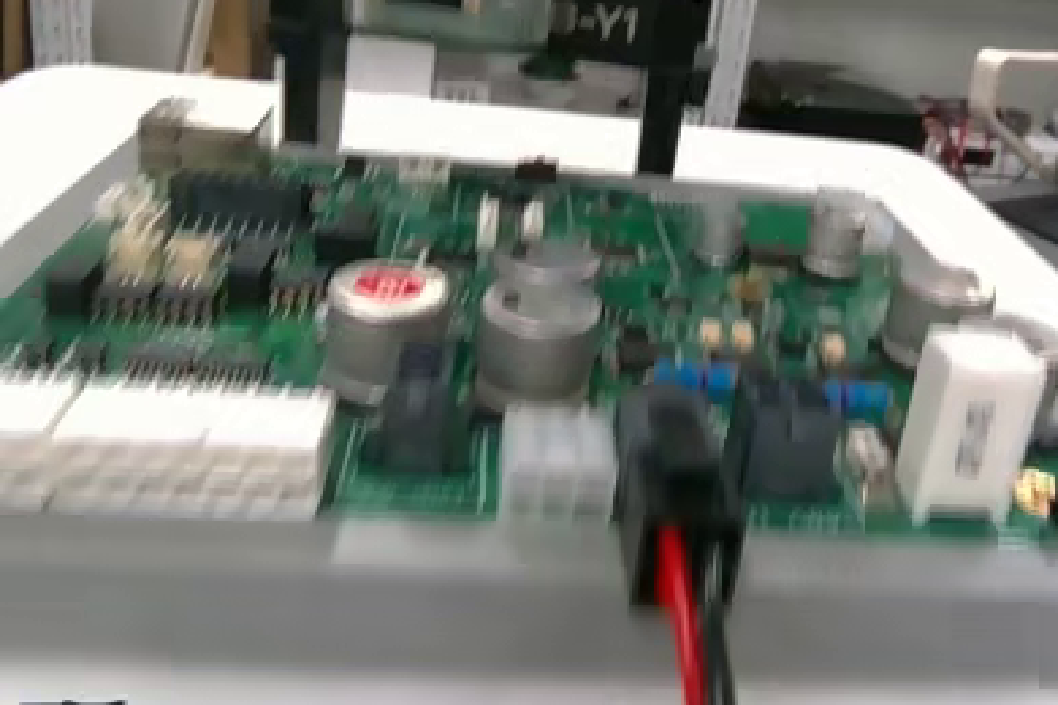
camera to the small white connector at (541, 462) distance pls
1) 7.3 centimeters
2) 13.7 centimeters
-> 2) 13.7 centimeters
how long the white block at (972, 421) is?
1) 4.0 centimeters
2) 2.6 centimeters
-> 2) 2.6 centimeters
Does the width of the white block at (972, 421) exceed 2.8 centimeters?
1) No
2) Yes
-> 1) No
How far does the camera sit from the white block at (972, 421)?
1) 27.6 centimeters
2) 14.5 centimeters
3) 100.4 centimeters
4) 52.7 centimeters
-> 2) 14.5 centimeters
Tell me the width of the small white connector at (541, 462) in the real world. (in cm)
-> 1.5 centimeters
